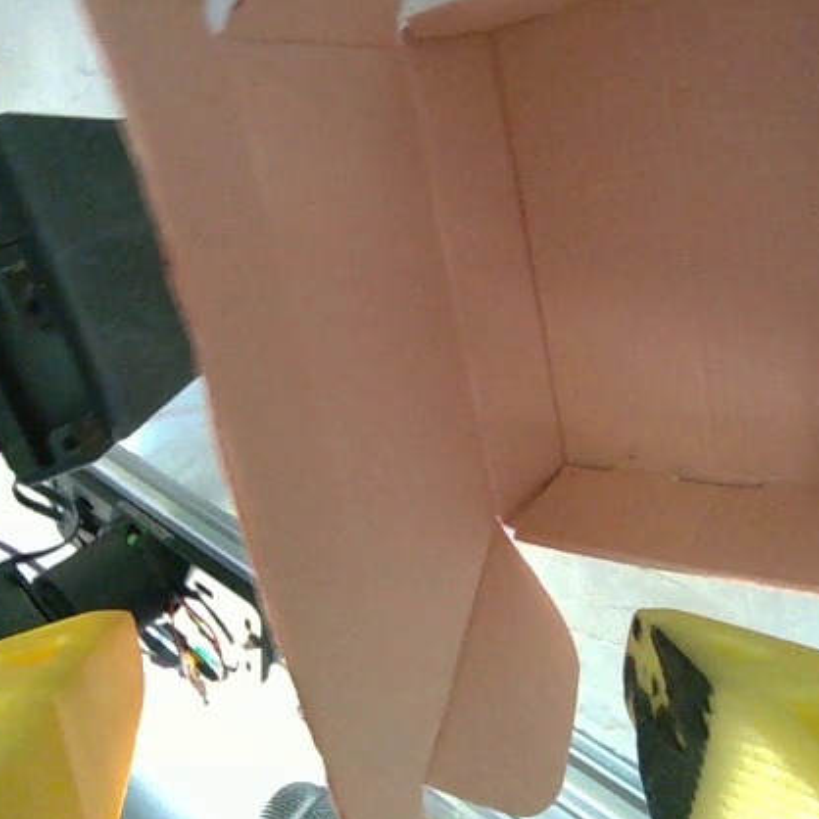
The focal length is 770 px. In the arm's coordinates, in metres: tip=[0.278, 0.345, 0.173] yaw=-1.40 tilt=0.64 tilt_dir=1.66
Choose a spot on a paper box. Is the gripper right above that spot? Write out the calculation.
Paper box: pixel (541, 259)
Going straight down, the gripper lands at: (727, 297)
Gap right in the image ≈ -0.056 m
Gap up in the image ≈ 0.003 m
Image right, in the arm's axes = (cos(yaw), sin(yaw)) = (cos(-1.40), sin(-1.40)) = (0.170, -0.985)
Image up, in the arm's axes = (-sin(yaw), cos(yaw)) = (0.985, 0.170)
Move = gap right · image right + gap up · image up = -0.056 · (0.170, -0.985) + 0.003 · (0.985, 0.170) = (-0.007, 0.056) m
New position = tip + move = (0.278, 0.345) + (-0.007, 0.056) = (0.271, 0.401) m
Length of the move = √((-0.007)² + 0.056²) = 0.056 m
Lined up (within 0.02 m)? 0.056 ≥ 0.02, so no
